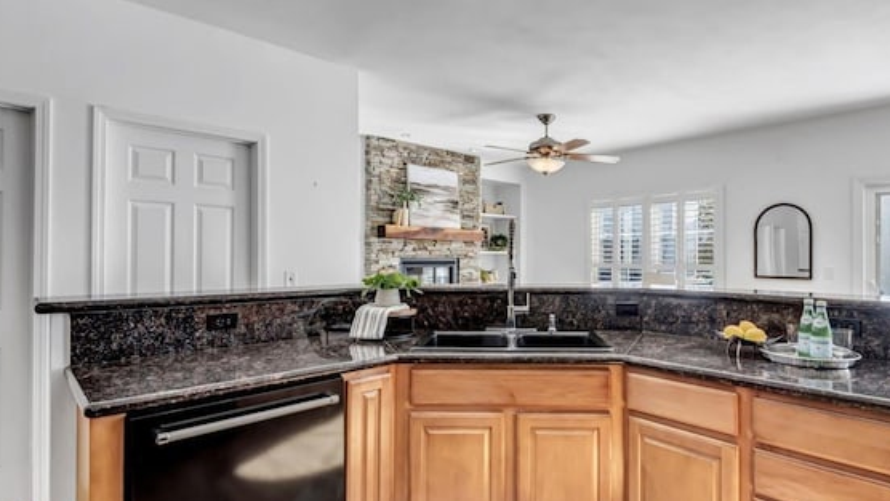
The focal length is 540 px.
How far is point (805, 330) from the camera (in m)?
1.98
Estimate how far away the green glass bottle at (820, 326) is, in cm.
193.5
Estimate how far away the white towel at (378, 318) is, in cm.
244.3
